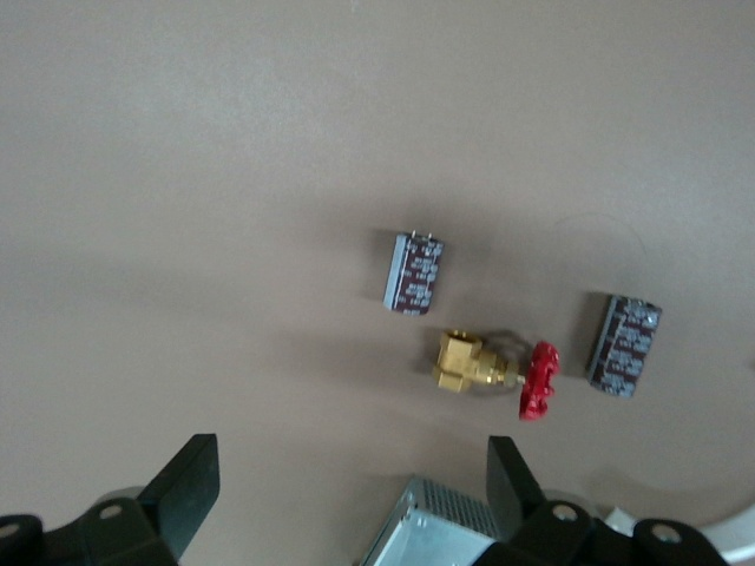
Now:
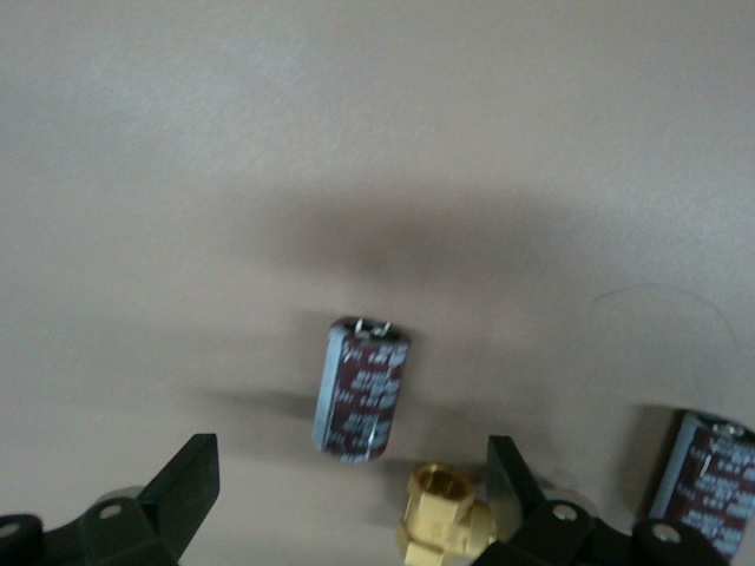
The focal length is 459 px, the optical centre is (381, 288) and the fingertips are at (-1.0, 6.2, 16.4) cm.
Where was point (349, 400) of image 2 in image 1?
[409, 275]
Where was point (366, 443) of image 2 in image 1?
[418, 303]
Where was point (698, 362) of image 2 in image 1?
[621, 263]
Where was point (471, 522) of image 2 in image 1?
[479, 358]
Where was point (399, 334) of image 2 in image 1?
[437, 240]
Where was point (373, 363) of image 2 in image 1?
[423, 253]
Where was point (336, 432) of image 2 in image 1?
[401, 295]
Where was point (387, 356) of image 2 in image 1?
[431, 249]
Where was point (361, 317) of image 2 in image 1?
[414, 231]
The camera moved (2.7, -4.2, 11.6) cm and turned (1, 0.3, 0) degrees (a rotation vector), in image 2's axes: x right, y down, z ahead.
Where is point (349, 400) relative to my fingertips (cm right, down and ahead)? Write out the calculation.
Same point in image 1: (409, 275)
Lens distortion: small
Corrected for the turn = (409, 275) rotated by (-1, -0.3, 0) degrees = (407, 283)
Parallax in y = 283 − 400 = -117 px
Pixels from centre = 283 − 288 = -5 px
Depth = (focal length × move down − pixels from centre × move ahead) / parallax = (459 × (-4.2) − (-5) × 11.6) / (-117) = (-1927.8 − (-58)) / (-117) = -1869.8 / (-117) = 16.0 cm
Right of the camera = (x − centre x) × depth / focal length = (349 − 381) × 16.0 / 459 = -1.1 cm
Down from the camera = (y − centre y) × depth / focal length = (400 − 288) × 16.0 / 459 = 3.9 cm
From the fingertips = (right, down, depth) − fingertips = (-1.1, 3.9, 16.0) − (-1.0, 6.2, 16.4) = (-0.1, -2.3, -0.4) cm
Between the fingers? no
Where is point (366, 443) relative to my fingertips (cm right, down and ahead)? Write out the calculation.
Same point in image 1: (418, 303)
Lens distortion: small
Corrected for the turn = (418, 303) rotated by (-1, -0.3, 0) degrees = (416, 311)
Parallax in y = 311 − 443 = -132 px
Pixels from centre = 311 − 288 = 23 px
Depth = (focal length × move down − pixels from centre × move ahead) / parallax = (459 × (-4.2) − 23 × 11.6) / (-132) = (-1927.8 − 266.8) / (-132) = -2194.6 / (-132) = 16.6 cm
Right of the camera = (x − centre x) × depth / focal length = (366 − 381) × 16.6 / 459 = -0.5 cm
Down from the camera = (y − centre y) × depth / focal length = (443 − 288) × 16.6 / 459 = 5.6 cm
From the fingertips = (right, down, depth) − fingertips = (-0.5, 5.6, 16.6) − (-1.0, 6.2, 16.4) = (0.5, -0.6, 0.2) cm
Between the fingers? yes
